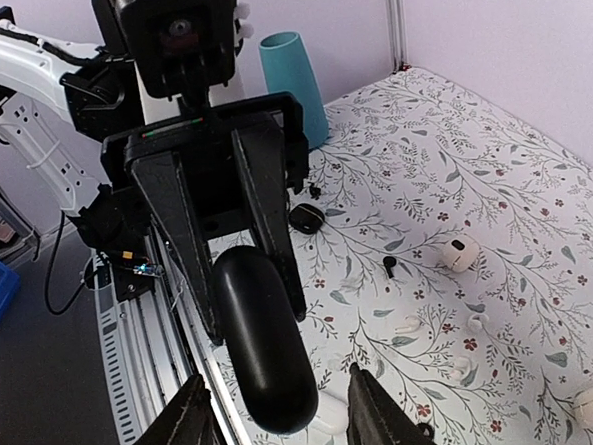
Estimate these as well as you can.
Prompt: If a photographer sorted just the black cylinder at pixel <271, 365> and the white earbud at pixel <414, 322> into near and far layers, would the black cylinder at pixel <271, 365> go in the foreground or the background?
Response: the foreground

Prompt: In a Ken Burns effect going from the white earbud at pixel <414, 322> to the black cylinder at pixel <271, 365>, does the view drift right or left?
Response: left

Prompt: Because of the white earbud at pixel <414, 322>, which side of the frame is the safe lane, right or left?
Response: left

